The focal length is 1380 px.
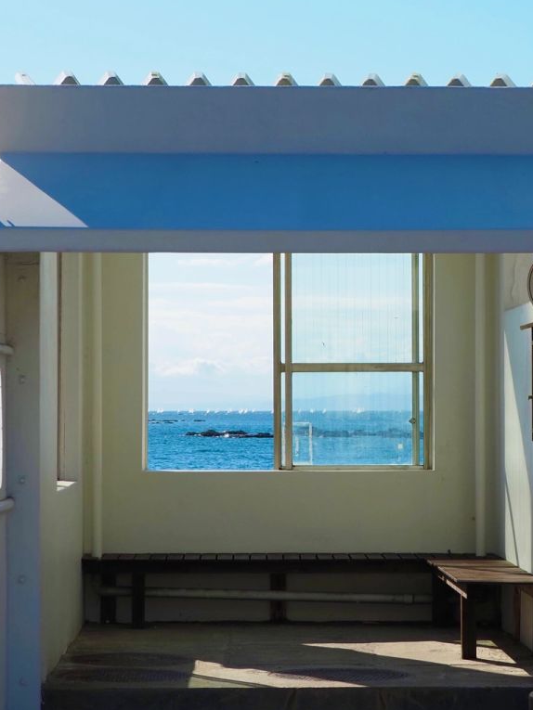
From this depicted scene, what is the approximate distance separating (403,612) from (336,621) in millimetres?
510

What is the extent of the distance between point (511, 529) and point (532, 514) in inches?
32.8

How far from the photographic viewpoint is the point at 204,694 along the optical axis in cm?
763

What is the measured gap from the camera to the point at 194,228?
23.2ft

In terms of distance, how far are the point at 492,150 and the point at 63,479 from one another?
3728mm

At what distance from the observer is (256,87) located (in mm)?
7766

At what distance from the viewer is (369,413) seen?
1068 cm

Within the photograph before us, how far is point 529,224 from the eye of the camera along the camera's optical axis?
7131mm

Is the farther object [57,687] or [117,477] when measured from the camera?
[117,477]

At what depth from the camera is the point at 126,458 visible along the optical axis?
34.2 ft

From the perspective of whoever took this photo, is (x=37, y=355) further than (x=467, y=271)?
No

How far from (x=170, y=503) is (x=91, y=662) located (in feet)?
6.85

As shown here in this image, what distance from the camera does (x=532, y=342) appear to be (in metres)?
8.43

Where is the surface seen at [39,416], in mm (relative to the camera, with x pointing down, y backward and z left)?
(328, -7415, 1208)

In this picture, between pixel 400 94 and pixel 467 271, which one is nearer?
pixel 400 94

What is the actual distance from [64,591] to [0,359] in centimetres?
224

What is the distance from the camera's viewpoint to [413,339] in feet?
35.0

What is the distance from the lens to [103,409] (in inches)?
411

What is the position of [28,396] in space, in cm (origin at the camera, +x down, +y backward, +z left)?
(22, -741, 127)

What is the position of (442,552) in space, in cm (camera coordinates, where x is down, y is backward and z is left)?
(149, -1033, -132)

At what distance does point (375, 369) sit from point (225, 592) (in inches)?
80.7
